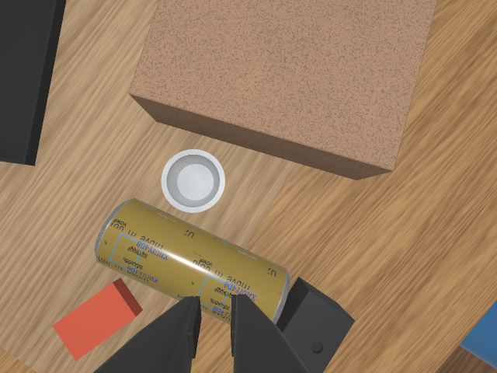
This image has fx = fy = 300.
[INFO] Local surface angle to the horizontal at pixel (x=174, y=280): 19°
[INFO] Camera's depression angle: 86°
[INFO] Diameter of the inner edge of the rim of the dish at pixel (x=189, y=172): 4.3 cm
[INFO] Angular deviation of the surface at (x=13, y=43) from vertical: 90°
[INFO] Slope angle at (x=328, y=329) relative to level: 0°
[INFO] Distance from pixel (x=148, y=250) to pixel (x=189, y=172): 7.8 cm
